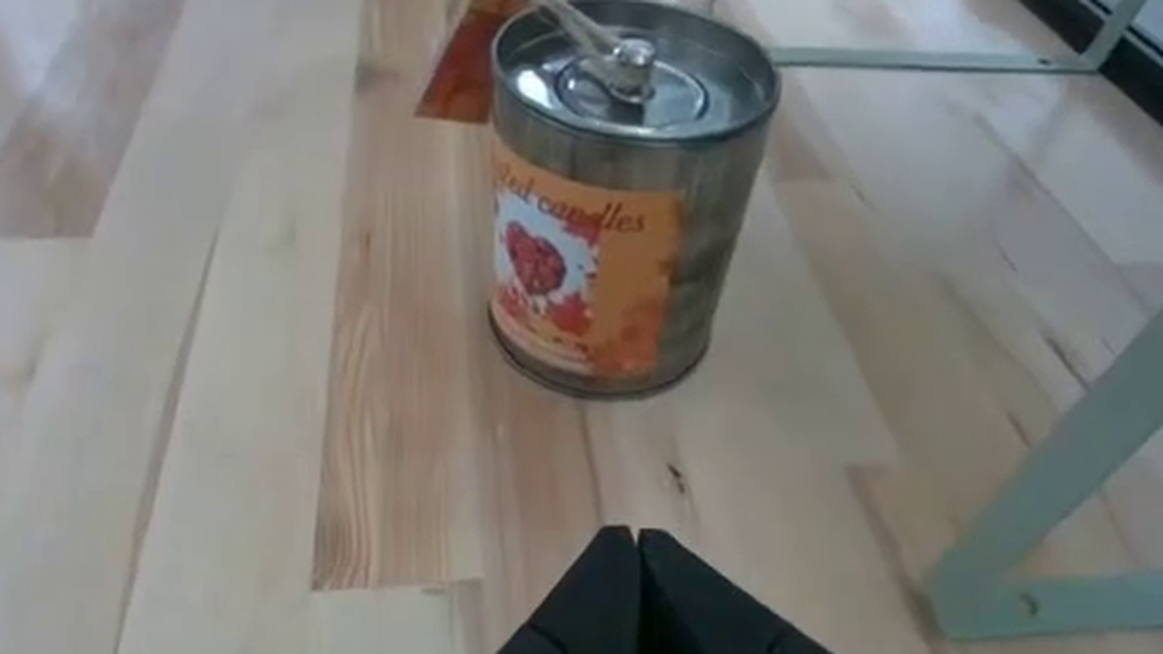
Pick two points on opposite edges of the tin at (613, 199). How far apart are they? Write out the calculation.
Real span ≈ 6.6 cm
Opposite edges: (496, 199), (749, 199)
Apparent span = 749 − 496 = 253 px
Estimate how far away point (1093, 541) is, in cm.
22.0
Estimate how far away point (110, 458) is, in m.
0.211
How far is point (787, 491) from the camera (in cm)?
22.3
